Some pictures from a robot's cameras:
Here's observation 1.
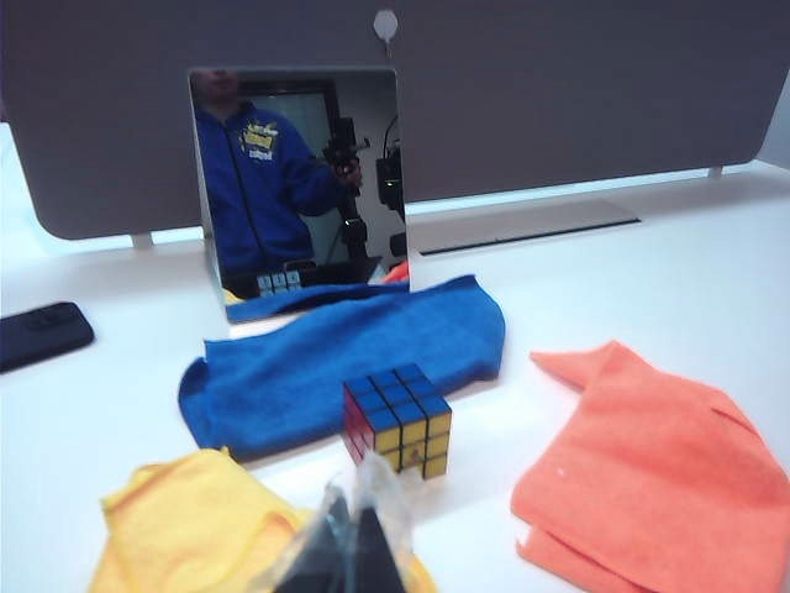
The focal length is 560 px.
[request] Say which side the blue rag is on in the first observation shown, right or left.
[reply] left
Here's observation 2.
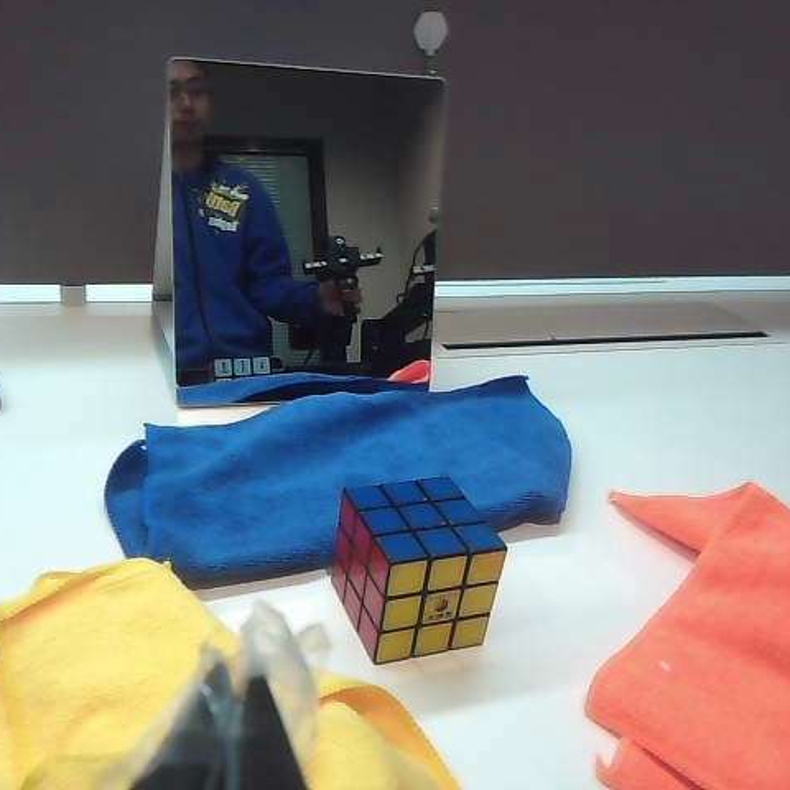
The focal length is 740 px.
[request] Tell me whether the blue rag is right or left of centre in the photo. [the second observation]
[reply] left
